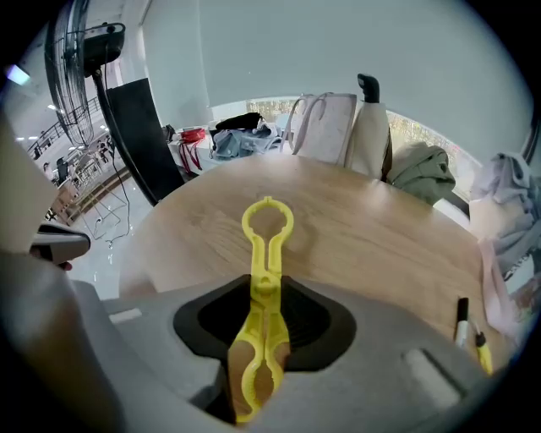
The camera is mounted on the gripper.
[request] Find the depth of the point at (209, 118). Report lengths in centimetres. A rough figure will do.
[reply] 81 centimetres
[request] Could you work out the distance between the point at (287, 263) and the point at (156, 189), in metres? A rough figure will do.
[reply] 1.36 metres
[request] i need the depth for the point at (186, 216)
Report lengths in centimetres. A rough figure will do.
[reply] 20 centimetres
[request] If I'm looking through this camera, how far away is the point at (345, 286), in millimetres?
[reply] 114 millimetres
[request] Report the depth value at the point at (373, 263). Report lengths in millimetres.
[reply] 126 millimetres
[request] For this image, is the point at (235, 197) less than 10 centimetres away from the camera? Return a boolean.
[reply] false
